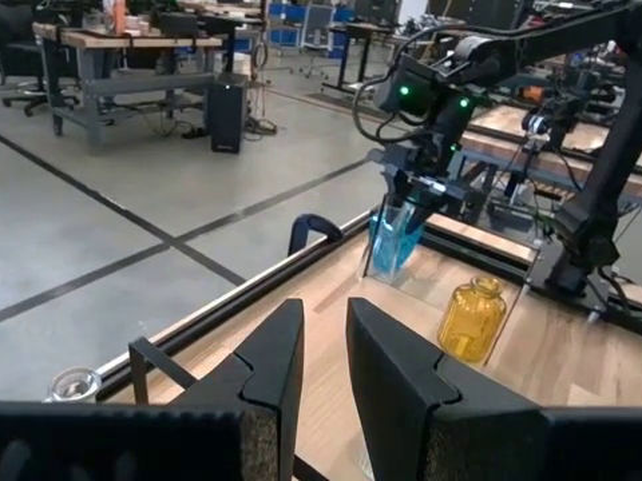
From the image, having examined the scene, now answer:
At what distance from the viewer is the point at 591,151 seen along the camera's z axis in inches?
68.01

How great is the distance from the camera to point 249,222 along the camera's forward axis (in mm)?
2732

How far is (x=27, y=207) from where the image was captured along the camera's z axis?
96.98 inches

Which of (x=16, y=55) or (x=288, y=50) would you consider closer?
(x=16, y=55)

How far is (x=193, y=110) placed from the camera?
4372 mm

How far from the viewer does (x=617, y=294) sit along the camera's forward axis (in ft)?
2.506

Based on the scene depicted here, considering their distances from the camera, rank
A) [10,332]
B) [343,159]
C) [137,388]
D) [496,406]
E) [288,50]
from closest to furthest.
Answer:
[496,406], [137,388], [10,332], [343,159], [288,50]

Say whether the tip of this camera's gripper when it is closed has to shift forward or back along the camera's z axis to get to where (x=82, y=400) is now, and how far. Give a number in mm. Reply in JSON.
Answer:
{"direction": "forward", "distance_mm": 176}

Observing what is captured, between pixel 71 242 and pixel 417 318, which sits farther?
pixel 71 242

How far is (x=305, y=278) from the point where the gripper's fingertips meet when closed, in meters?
0.602

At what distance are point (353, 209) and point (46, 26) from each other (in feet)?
9.056

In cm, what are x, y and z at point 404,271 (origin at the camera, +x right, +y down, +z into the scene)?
(14.7, 5.6, 78.2)

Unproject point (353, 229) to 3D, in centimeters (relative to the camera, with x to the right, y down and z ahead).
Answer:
(6.3, -2.2, 85.7)

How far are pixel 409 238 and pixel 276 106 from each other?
5116 mm

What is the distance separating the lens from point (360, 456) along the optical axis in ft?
1.303

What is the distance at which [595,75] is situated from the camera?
165.4cm

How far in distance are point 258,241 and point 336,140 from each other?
7.755 ft

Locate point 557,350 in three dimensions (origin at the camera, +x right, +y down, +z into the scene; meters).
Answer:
(0.343, 0.161, 0.651)

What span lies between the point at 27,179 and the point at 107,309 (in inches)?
62.88

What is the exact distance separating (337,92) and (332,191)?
3849mm

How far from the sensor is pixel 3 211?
2.389 metres

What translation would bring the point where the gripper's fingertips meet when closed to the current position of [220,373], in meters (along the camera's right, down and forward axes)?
(-0.018, 0.001, -0.043)

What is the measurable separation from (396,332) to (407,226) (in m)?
0.645

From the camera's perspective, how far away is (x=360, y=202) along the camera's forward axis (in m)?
3.271

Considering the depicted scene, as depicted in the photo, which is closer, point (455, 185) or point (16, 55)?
point (455, 185)

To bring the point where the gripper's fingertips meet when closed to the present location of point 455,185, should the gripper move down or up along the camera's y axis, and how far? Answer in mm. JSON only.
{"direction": "up", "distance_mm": 94}

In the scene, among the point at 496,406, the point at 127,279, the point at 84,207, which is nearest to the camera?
the point at 496,406
